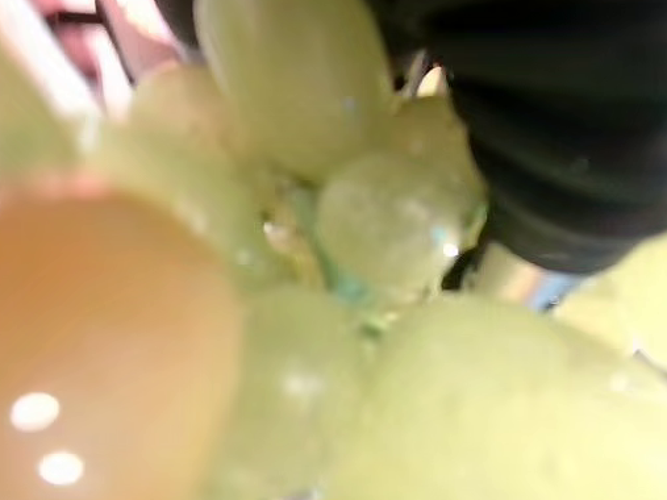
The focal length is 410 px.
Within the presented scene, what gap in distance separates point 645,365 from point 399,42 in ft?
0.223

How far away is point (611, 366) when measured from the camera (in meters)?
0.056

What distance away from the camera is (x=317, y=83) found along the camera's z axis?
0.065 meters

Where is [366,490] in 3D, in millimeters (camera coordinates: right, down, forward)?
(5, 39, 65)

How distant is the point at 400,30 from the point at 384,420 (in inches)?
2.58

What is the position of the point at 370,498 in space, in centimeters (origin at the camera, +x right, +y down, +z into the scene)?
(0.6, 4.0, 6.5)

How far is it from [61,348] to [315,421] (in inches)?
1.41

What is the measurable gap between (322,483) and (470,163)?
58mm

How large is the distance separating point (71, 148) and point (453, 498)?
0.070 metres

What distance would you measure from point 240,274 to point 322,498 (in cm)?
3.9

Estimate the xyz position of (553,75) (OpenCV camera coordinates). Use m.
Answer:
(0.028, -0.022, 0.053)

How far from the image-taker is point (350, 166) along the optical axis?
0.066 m

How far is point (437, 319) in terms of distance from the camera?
5.7cm

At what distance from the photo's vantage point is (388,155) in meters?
0.065

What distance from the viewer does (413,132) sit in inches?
2.64

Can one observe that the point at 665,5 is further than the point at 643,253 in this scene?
No

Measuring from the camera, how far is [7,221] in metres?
0.048

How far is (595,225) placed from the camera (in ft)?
0.197

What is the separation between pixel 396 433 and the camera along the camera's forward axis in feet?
0.198

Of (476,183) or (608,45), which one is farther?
(476,183)
